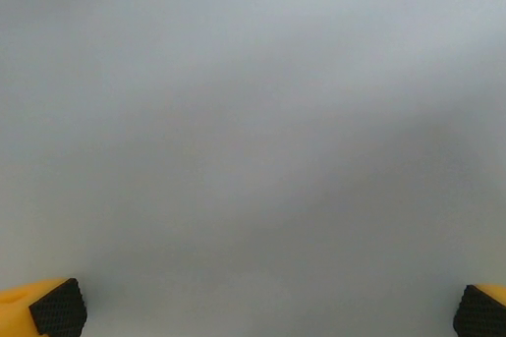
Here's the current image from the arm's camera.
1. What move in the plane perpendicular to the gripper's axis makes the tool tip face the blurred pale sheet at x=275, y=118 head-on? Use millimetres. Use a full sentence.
To center the blurred pale sheet at x=275, y=118 on the tool axis, the gripper moves 1 mm right and 41 mm up.
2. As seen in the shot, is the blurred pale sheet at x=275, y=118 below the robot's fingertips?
No.
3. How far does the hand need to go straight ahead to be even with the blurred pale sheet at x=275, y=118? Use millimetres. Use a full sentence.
Depth-wise, along the approach, the blurred pale sheet at x=275, y=118 lies in front of the fingers by 15 mm.
